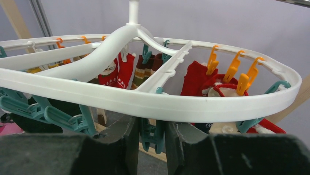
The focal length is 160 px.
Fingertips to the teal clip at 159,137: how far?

0.036 metres

